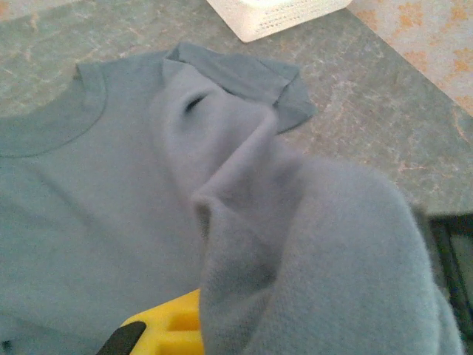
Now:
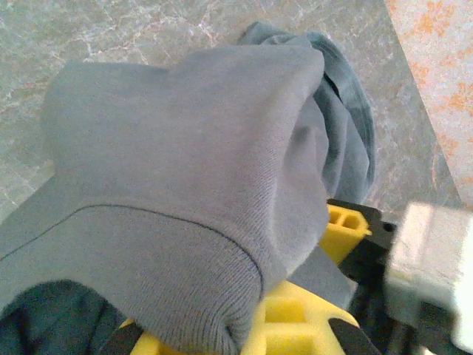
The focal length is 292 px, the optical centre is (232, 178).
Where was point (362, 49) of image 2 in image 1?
[352, 59]
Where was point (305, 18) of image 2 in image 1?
[299, 56]
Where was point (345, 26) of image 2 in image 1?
[332, 49]
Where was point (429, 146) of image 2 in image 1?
[445, 108]
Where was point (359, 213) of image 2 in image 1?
moved
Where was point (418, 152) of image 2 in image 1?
[435, 116]
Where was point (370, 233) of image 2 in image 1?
moved
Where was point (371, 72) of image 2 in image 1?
[365, 71]
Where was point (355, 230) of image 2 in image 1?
moved
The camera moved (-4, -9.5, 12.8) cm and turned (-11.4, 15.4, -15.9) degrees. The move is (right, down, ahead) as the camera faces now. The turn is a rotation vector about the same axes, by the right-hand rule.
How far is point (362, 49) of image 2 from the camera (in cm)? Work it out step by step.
Match in image 1: (352, 59)
Lens distortion: small
Corrected for the turn = (352, 59) rotated by (11.4, -15.4, 15.9) degrees = (310, 28)
Shift in x = 310 − 362 = -52 px
Pixels from centre = 310 − 232 = 78 px
Depth = (focal length × move right − pixels from centre × move ahead) ÷ shift = (292 × (-4) − 78 × 12.8) ÷ (-52) = (-1168 − 998.4) ÷ (-52) = -2166.4 ÷ (-52) = 41.7 cm
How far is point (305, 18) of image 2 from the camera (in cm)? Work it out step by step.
Match in image 1: (299, 56)
Lens distortion: small
Corrected for the turn = (299, 56) rotated by (11.4, -15.4, 15.9) degrees = (264, 3)
Shift in x = 264 − 305 = -41 px
Pixels from centre = 264 − 232 = 32 px
Depth = (focal length × move right − pixels from centre × move ahead) ÷ shift = (292 × (-4) − 32 × 12.8) ÷ (-41) = (-1168 − 409.6) ÷ (-41) = -1577.6 ÷ (-41) = 38.5 cm
